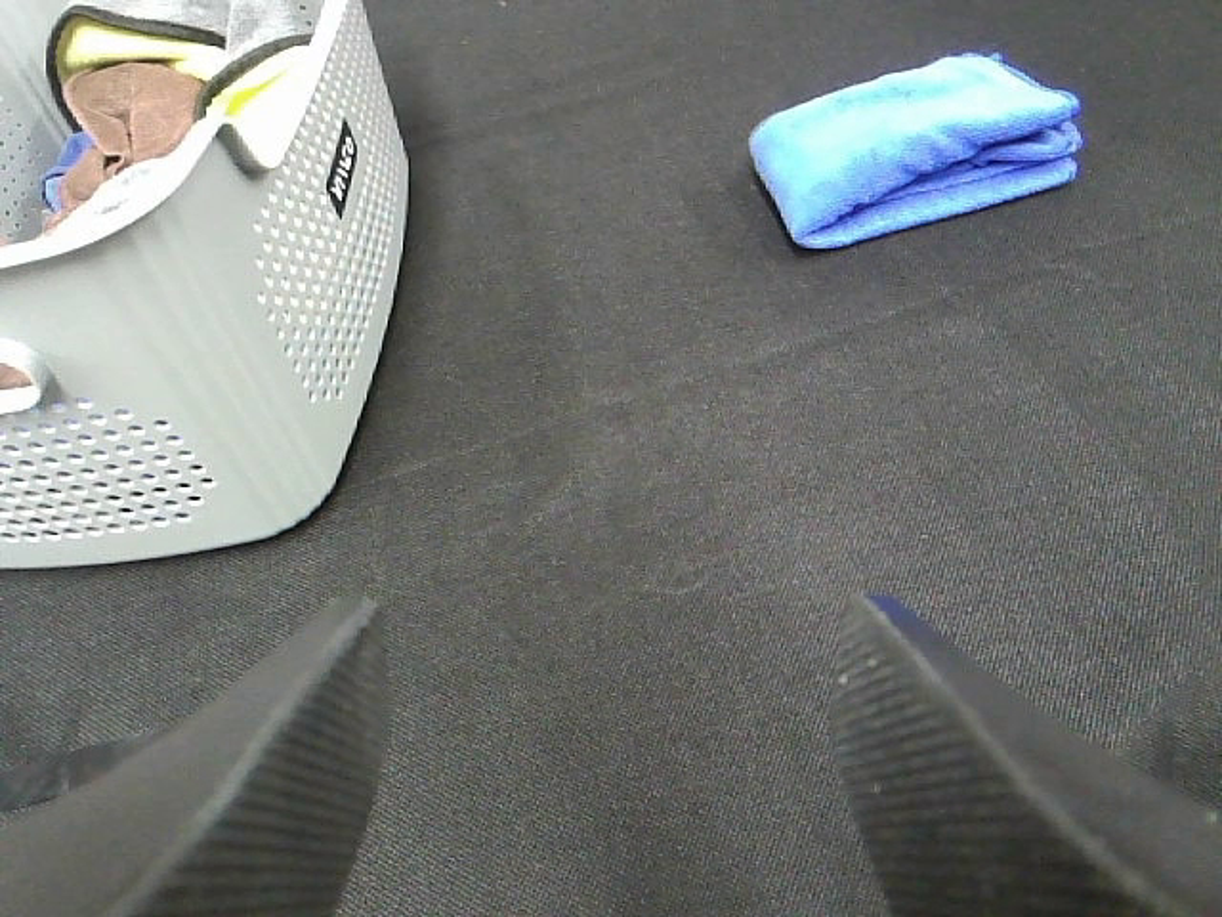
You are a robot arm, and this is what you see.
Set the gripper width for the towel: how wide is it (m)? 0.086 metres
Which is farther out, the towel or the basket? the towel
